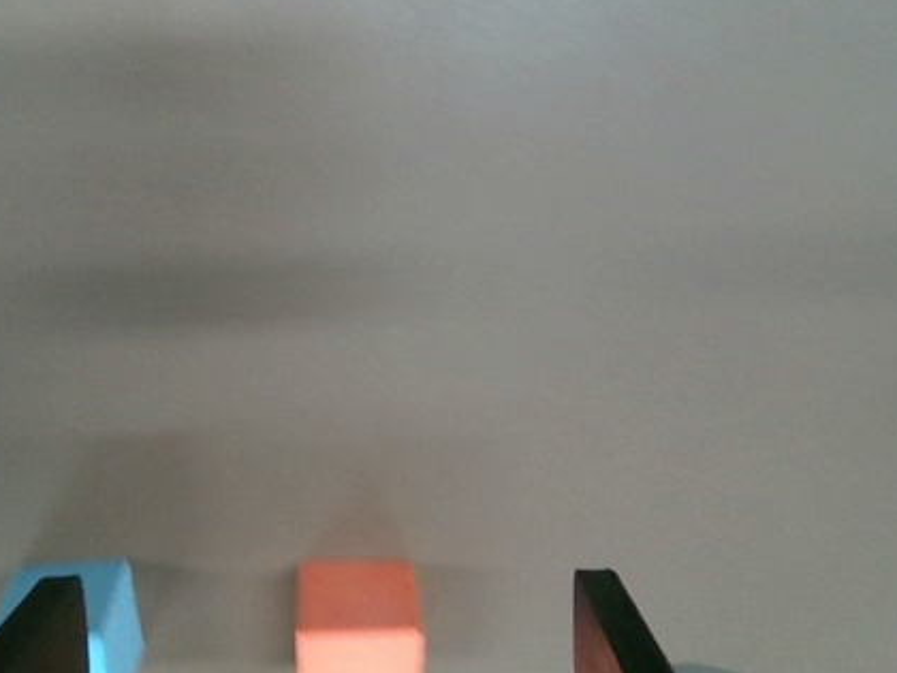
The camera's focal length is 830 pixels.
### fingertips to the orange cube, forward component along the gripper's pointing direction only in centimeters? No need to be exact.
23 centimeters.

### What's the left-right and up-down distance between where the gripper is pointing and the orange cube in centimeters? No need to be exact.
0 centimeters to the right; 15 centimeters down.

